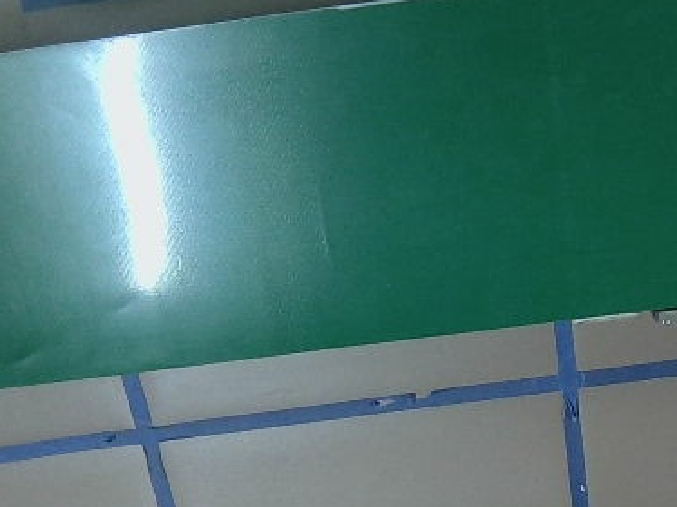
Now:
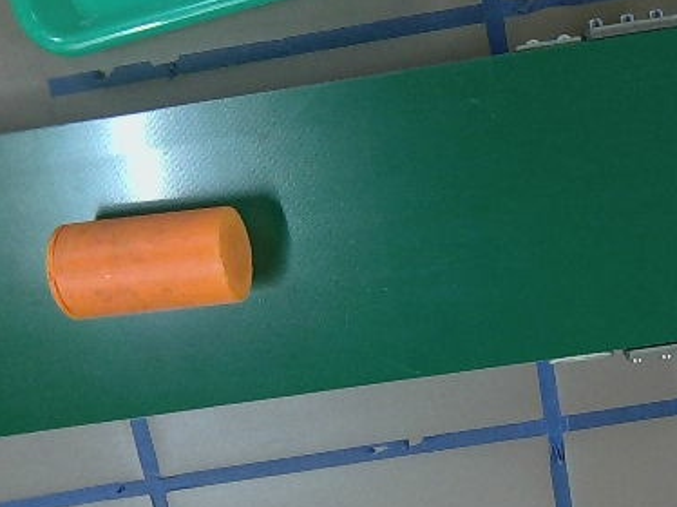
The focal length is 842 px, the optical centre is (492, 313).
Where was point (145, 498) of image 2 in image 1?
[137, 448]
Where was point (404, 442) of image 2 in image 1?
[411, 396]
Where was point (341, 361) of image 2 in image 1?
[347, 317]
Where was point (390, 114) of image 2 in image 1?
[404, 46]
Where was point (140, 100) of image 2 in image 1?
[120, 20]
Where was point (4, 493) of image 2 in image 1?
out of view
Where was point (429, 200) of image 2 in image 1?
[446, 144]
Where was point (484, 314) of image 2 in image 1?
[503, 270]
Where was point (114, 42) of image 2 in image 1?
out of view
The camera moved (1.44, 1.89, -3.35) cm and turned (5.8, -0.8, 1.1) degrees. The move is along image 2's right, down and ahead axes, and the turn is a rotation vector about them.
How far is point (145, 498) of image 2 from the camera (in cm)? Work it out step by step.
In image 1: (137, 448)
Lens distortion: small
With the camera's turn undone = (137, 448) rotated by (-5.8, 0.8, -1.1) degrees = (147, 543)
Shift in y = 543 - 498 = 45 px
Pixels from centre = 543 - 313 = 230 px
Depth = (focal length * move down - pixels from centre * move ahead) / shift = (842 * 1.89 - 230 * (-3.35)) / 45 = (1591.38 - (-770.5)) / 45 = 2361.88 / 45 = 52.5 cm
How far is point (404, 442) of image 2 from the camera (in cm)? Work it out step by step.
In image 1: (411, 396)
Lens distortion: small
With the camera's turn undone = (411, 396) rotated by (-5.8, 0.8, -1.1) degrees = (424, 485)
Shift in y = 485 - 442 = 43 px
Pixels from centre = 485 - 313 = 172 px
Depth = (focal length * move down - pixels from centre * move ahead) / shift = (842 * 1.89 - 172 * (-3.35)) / 43 = (1591.38 - (-576.2)) / 43 = 2167.58 / 43 = 50.4 cm
